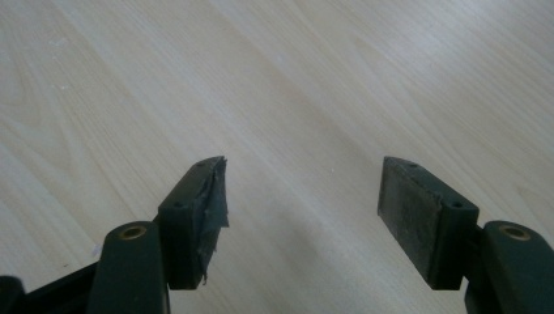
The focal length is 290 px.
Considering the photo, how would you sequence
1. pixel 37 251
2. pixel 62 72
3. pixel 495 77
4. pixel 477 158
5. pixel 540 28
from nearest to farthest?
pixel 37 251 → pixel 62 72 → pixel 477 158 → pixel 495 77 → pixel 540 28

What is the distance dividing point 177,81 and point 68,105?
0.058m

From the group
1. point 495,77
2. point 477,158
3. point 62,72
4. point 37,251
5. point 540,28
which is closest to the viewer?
point 37,251

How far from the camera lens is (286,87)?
0.177 meters

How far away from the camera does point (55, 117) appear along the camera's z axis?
14.9 cm

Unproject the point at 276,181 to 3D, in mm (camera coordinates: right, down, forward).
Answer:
(0, 13, 156)

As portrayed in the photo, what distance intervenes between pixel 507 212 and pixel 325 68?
14.3cm

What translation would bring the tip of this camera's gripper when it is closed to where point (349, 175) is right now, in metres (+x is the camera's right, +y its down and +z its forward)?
(0.033, 0.005, 0.052)

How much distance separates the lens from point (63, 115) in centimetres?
15.0

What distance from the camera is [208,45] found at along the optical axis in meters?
0.179

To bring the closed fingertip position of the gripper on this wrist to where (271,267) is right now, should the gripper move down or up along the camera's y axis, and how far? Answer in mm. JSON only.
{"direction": "down", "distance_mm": 49}

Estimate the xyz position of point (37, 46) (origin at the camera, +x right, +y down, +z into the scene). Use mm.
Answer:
(-136, -63, 161)

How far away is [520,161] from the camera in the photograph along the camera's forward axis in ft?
0.606

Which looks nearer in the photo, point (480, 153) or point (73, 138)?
point (73, 138)

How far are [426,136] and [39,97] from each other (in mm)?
225

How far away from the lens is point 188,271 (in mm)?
70

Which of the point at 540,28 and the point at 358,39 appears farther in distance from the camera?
the point at 540,28

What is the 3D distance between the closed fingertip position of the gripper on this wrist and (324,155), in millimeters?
57

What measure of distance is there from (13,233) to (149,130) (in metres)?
0.075

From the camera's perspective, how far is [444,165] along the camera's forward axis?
0.176 meters

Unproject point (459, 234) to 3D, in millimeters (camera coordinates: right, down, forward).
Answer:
(45, 19, 69)

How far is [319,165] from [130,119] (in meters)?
0.108

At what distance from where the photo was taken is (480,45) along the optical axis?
0.214m

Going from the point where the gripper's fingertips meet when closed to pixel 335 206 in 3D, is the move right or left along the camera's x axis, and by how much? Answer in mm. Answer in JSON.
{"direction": "right", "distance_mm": 24}

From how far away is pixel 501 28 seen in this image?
223mm

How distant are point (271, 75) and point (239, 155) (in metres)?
0.057

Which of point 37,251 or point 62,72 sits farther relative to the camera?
point 62,72
